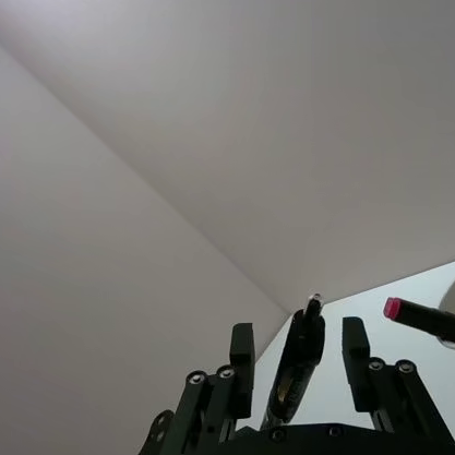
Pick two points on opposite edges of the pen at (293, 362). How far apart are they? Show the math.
True size ≈ 1.3 cm
Opposite edges: (281, 359), (314, 369)
Apparent size = √((314 − 281)² + (369 − 359)²) = 34 px
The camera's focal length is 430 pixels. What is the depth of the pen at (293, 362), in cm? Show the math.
Depth = focal length × true size / apparent size = 430 × 1.3 / 34 = 16.4 cm
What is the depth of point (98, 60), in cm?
71.4
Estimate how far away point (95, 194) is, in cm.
82.4
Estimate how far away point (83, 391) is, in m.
0.710
